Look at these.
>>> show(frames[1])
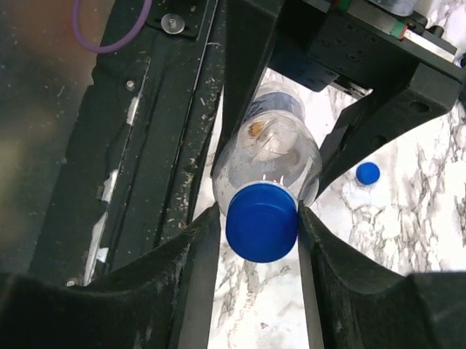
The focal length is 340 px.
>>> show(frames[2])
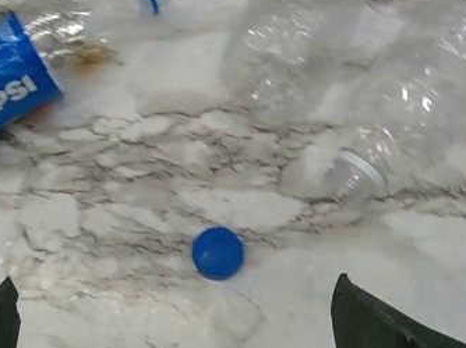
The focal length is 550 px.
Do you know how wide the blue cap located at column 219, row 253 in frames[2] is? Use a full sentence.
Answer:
For the blue cap located at column 219, row 253 in frames[2], the width is 3.1 cm.
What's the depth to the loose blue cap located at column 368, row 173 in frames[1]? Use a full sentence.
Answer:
As far as I can tell, the loose blue cap located at column 368, row 173 in frames[1] is 45.9 cm from the camera.
